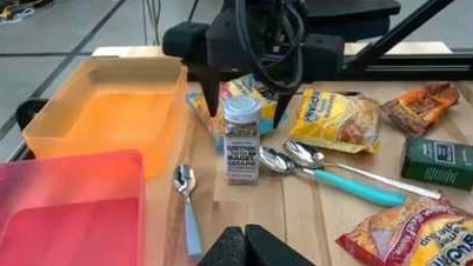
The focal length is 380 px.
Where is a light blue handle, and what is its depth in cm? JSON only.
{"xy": [374, 194], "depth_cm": 44.8}
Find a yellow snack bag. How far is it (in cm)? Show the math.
Position in the image: (338, 117)
Edge pixels: (297, 118), (376, 124)
Apparent span = √((376 - 297)² + (124 - 118)²) = 79 px
Real span ≈ 10.8 cm
Distance = focal length × real span / apparent span = 380 × 10.8 / 79 = 51.9 cm
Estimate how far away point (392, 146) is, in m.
0.539
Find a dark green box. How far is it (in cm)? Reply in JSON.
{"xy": [440, 163], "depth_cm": 45.8}
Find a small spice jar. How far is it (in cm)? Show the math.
Position in the image: (241, 105)
Edge pixels: (242, 97), (242, 184)
Apparent span = 184 - 97 = 87 px
Real span ≈ 11.1 cm
Distance = focal length × real span / apparent span = 380 × 11.1 / 87 = 48.5 cm
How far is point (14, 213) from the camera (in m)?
0.475
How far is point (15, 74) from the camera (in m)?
3.050
